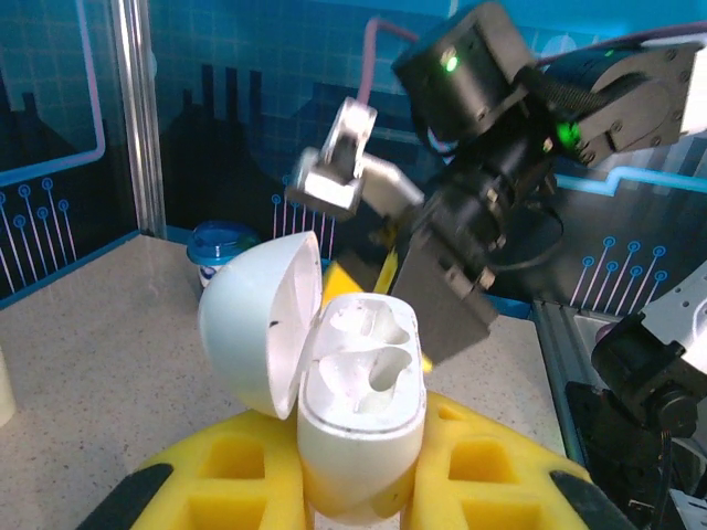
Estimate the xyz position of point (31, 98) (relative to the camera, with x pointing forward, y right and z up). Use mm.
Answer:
(576, -436, 224)

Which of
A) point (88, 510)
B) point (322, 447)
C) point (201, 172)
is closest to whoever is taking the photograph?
point (322, 447)

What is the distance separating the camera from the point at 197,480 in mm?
58

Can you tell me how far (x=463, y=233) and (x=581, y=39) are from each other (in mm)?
519

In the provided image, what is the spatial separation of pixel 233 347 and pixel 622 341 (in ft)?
1.43

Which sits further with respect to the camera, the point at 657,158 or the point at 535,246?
the point at 535,246

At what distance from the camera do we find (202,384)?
479 millimetres

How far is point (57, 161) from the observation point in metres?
0.64

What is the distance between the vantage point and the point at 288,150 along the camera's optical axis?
734mm

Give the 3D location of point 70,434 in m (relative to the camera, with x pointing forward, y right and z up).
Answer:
(0.402, -0.268, -0.161)

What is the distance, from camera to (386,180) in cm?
24.8

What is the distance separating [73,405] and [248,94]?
0.52 meters

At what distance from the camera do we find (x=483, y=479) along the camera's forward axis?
68 mm

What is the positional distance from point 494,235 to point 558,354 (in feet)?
1.35

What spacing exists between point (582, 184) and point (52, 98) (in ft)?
2.57

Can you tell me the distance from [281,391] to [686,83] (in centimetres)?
30.5

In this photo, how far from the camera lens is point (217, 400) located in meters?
0.46

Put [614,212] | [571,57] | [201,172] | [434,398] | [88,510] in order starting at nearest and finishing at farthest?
[434,398], [571,57], [88,510], [614,212], [201,172]

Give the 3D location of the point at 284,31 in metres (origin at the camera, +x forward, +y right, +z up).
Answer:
(0.656, -0.106, 0.358)

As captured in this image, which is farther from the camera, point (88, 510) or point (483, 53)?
point (88, 510)

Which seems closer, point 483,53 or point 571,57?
point 483,53

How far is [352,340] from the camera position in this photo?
74 millimetres

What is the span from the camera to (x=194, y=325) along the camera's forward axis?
0.57 m
